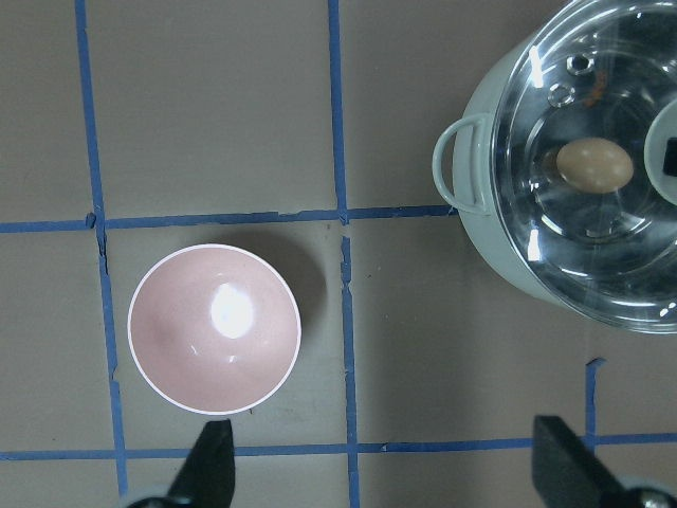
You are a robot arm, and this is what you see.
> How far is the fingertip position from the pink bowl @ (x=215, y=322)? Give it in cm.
about 34.5 centimetres
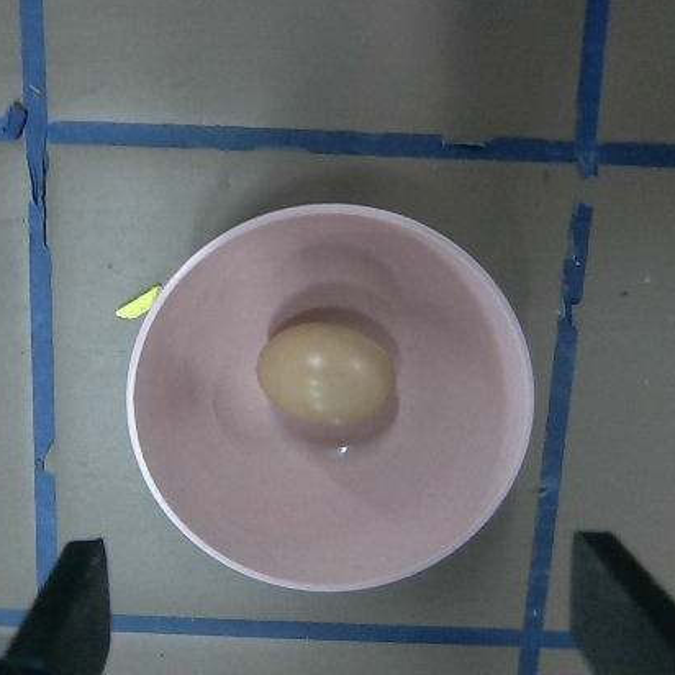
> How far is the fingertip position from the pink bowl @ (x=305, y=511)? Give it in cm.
about 16.6 centimetres
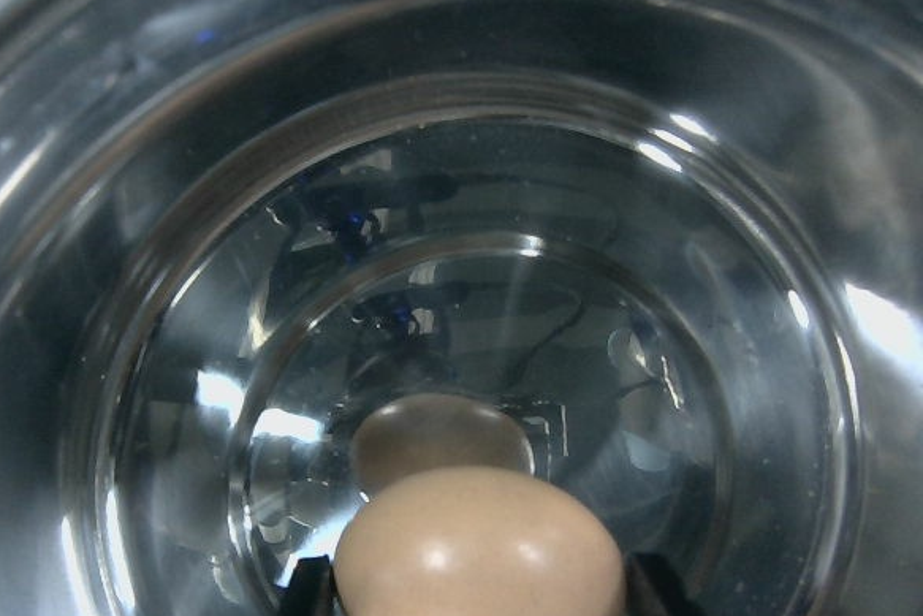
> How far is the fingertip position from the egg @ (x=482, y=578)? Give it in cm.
about 2.2 centimetres
